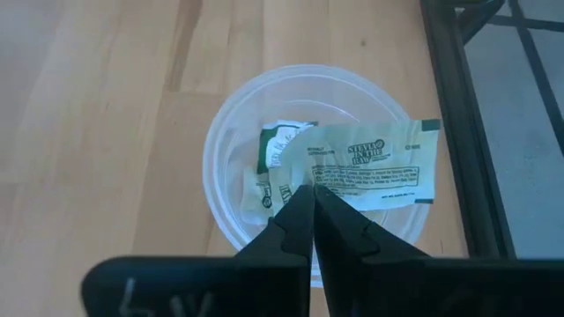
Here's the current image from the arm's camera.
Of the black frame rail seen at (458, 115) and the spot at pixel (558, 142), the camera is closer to the black frame rail seen at (458, 115).
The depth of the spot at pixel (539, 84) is 139.8 cm.
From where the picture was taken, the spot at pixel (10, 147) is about 19.9 cm away.
